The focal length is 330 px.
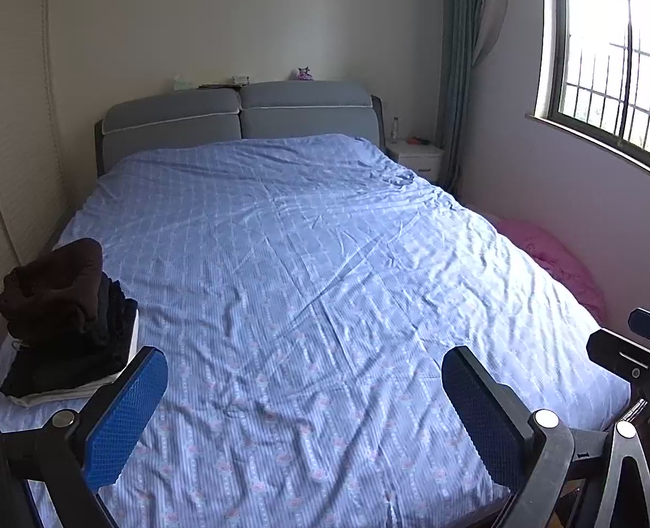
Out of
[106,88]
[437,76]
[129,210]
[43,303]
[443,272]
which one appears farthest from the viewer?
[437,76]

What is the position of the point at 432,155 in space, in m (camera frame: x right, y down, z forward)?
(0.816, -0.815, 2.313)

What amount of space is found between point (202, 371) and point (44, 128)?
84.83 inches

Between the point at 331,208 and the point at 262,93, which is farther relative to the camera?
the point at 262,93

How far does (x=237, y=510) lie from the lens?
40.2 cm

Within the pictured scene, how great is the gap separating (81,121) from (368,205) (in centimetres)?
206.8

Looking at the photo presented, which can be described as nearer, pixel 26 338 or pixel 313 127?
pixel 26 338

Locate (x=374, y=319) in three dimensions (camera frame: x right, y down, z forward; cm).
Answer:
(11.5, 13.0, 76.1)

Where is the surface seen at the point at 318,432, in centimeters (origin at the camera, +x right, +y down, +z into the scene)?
(-0.9, 29.6, 52.9)

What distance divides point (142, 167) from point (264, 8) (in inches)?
53.14

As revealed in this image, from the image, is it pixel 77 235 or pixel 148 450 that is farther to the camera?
pixel 77 235

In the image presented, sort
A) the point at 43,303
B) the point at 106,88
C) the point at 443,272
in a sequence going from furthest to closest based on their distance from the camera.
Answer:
the point at 106,88 → the point at 443,272 → the point at 43,303

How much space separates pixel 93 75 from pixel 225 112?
3.445ft

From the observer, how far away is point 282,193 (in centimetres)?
131.5

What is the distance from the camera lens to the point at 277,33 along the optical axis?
1.830m

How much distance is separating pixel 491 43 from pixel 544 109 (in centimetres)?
59.2

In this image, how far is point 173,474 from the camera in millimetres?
430

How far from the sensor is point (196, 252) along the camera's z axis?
94.3 cm

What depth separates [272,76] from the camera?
198.9 centimetres

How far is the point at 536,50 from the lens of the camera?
135.5 centimetres

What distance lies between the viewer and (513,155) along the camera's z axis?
1.802 m

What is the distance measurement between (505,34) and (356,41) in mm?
1073

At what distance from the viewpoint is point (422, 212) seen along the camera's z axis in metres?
1.244
